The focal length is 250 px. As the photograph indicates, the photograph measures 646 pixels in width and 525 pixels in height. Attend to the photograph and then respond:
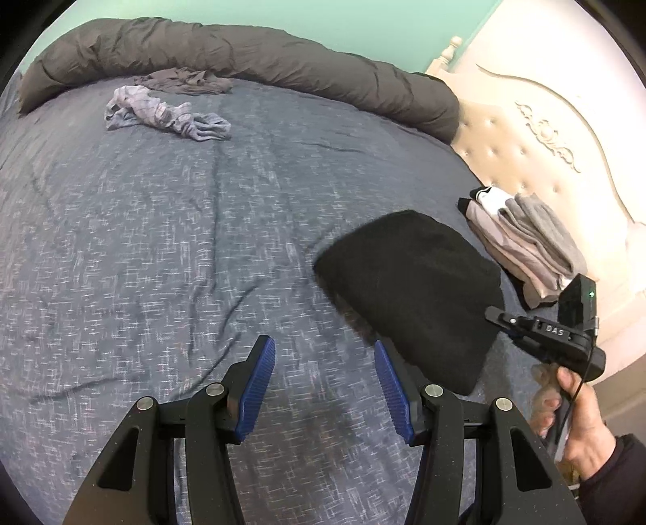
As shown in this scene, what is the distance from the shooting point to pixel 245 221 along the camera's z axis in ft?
1.000

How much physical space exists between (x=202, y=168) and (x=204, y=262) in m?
0.174

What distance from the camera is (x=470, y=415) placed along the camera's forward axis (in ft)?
0.203

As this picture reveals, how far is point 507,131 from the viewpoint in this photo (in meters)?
0.684

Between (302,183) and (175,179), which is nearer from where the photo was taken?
(175,179)

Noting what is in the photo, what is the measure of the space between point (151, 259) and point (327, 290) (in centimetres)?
21.4

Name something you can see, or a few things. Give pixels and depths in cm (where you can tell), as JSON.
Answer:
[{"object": "padded headboard", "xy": [544, 133]}, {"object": "rolled dark duvet", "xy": [242, 52]}, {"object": "crumpled checked garment", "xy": [165, 114], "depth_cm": 29.6}]

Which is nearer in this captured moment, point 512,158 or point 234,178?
point 234,178

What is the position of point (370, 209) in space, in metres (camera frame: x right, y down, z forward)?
(0.082, -0.113, 0.425)

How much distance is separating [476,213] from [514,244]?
14.3cm

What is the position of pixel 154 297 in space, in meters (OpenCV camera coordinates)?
(-0.173, 0.024, 0.207)

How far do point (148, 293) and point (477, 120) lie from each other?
1272 millimetres

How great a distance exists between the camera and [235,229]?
11.46 inches

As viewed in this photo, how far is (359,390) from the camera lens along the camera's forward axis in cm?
24.9

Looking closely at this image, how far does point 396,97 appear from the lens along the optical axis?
0.734 metres

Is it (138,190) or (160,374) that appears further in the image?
(138,190)

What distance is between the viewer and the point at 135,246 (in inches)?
8.66

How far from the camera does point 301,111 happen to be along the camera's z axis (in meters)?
0.569
